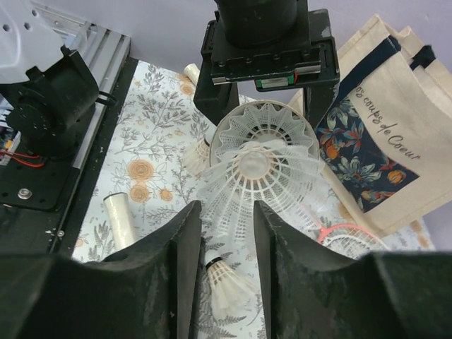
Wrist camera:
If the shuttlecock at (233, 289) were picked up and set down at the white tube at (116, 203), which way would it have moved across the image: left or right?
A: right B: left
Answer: B
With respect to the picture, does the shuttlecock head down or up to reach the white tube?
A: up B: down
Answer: A
